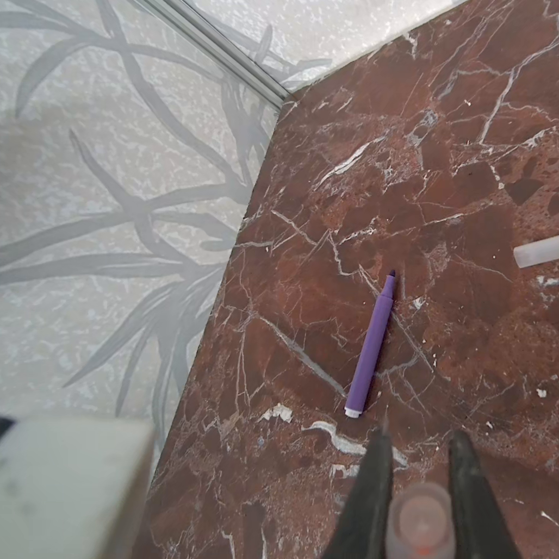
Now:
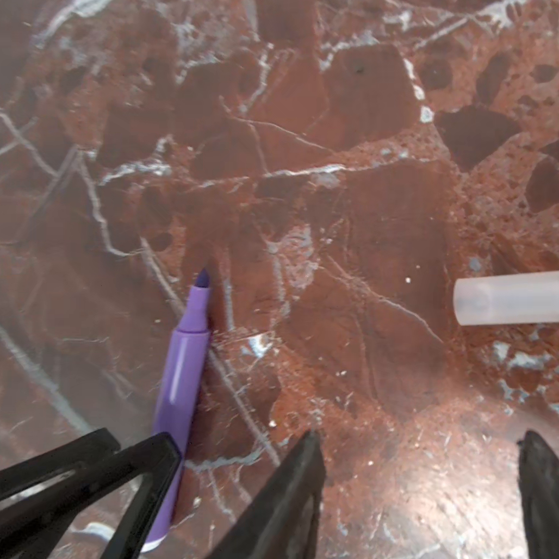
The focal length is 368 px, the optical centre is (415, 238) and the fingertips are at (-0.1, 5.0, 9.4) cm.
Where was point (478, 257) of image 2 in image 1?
[527, 240]
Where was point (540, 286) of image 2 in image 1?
[553, 241]
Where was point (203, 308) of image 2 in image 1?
[391, 286]
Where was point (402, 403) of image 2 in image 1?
[492, 315]
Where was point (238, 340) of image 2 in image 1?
[407, 303]
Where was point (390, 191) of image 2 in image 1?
[484, 220]
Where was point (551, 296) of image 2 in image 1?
[558, 244]
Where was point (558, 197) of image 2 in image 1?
out of view
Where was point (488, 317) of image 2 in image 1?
[531, 262]
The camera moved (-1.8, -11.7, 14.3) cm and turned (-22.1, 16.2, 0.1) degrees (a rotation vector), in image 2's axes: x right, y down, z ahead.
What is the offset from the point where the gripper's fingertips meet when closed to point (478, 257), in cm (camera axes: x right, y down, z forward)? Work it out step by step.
Same point in image 1: (527, 240)
Lens distortion: small
Corrected for the turn = (527, 240) rotated by (22.1, -16.2, -0.1) degrees = (422, 93)
Parallax in y = 93 − 257 = -164 px
Pixels from centre = 93 − 238 = -145 px
Depth = (focal length × move down − pixels from centre × move ahead) / parallax = (368 × (-11.7) − (-145) × 14.3) / (-164) = (-4305.6 − (-2073.5)) / (-164) = -2232.1 / (-164) = 13.6 cm
Right of the camera = (x − centre x) × depth / focal length = (478 − 415) × 13.6 / 368 = 2.3 cm
Down from the camera = (y − centre y) × depth / focal length = (257 − 238) × 13.6 / 368 = 0.7 cm
From the fingertips = (right, down, depth) − fingertips = (2.3, 0.7, 13.6) − (-0.1, 5.0, 9.4) = (2.4, -4.3, 4.2) cm
Would closing now pinch that exact spot? no
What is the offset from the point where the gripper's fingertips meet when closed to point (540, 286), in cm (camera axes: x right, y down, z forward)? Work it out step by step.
Same point in image 1: (553, 241)
Lens distortion: small
Corrected for the turn = (553, 241) rotated by (22.1, -16.2, -0.1) degrees = (447, 96)
Parallax in y = 96 − 286 = -190 px
Pixels from centre = 96 − 238 = -142 px
Depth = (focal length × move down − pixels from centre × move ahead) / parallax = (368 × (-11.7) − (-142) × 14.3) / (-190) = (-4305.6 − (-2030.6)) / (-190) = -2275 / (-190) = 12.0 cm
Right of the camera = (x − centre x) × depth / focal length = (540 − 415) × 12.0 / 368 = 4.1 cm
Down from the camera = (y − centre y) × depth / focal length = (286 − 238) × 12.0 / 368 = 1.6 cm
From the fingertips = (right, down, depth) − fingertips = (4.1, 1.6, 12.0) − (-0.1, 5.0, 9.4) = (4.2, -3.4, 2.6) cm
Would closing now pinch that exact spot? no
